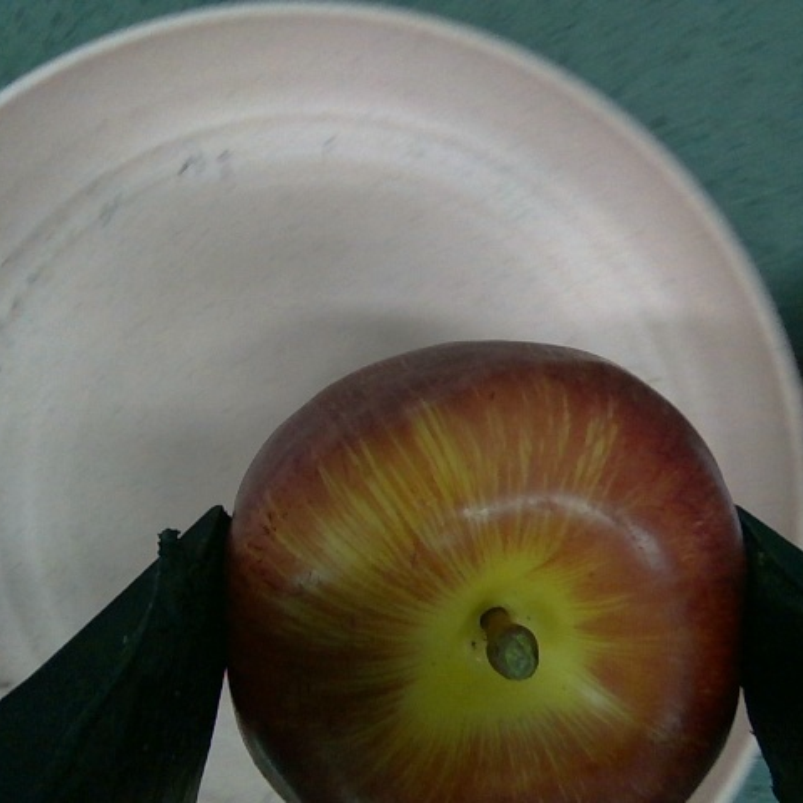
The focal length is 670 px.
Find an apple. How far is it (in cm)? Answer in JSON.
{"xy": [485, 567], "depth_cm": 7.9}
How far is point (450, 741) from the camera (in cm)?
7.8
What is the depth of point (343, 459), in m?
0.08
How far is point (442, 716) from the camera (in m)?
0.08
